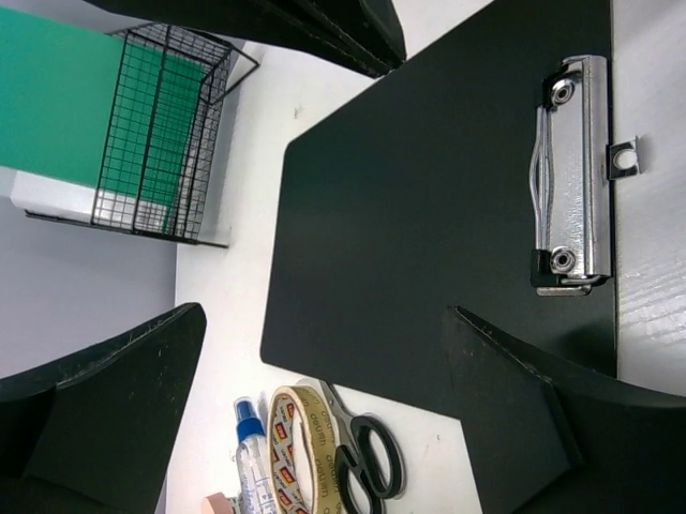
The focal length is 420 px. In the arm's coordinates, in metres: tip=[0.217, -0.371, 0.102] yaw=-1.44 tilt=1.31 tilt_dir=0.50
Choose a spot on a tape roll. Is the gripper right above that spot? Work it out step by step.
Tape roll: pixel (303, 401)
Going straight down, the gripper lands at: (472, 324)
Offset right in the picture ≈ -0.141 m
Offset up in the picture ≈ -0.044 m
Picture right, in the arm's axes = (cos(yaw), sin(yaw)) = (cos(-1.44), sin(-1.44)) = (0.130, -0.991)
Picture up, in the arm's axes = (-sin(yaw), cos(yaw)) = (0.991, 0.130)
Move = offset right · picture right + offset up · picture up = -0.141 · (0.130, -0.991) + (-0.044) · (0.991, 0.130) = (-0.062, 0.134) m
Target = tip + move = (0.217, -0.371) + (-0.062, 0.134) = (0.155, -0.237) m
Distance to move = √((-0.062)² + 0.134²) = 0.148 m
Lined up (within 0.02 m)? 0.148 ≥ 0.02, so no
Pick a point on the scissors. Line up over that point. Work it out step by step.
Scissors: pixel (356, 455)
Going straight down, the gripper lands at: (472, 324)
Offset right in the picture ≈ -0.092 m
Offset up in the picture ≈ -0.074 m
Picture right, in the arm's axes = (cos(yaw), sin(yaw)) = (cos(-1.44), sin(-1.44)) = (0.130, -0.991)
Picture up, in the arm's axes = (-sin(yaw), cos(yaw)) = (0.991, 0.130)
Move = offset right · picture right + offset up · picture up = -0.092 · (0.130, -0.991) + (-0.074) · (0.991, 0.130) = (-0.085, 0.082) m
Target = tip + move = (0.217, -0.371) + (-0.085, 0.082) = (0.132, -0.289) m
Distance to move = √((-0.085)² + 0.082²) = 0.118 m
Lined up to begin with (within 0.02 m)? 0.118 ≥ 0.02, so no
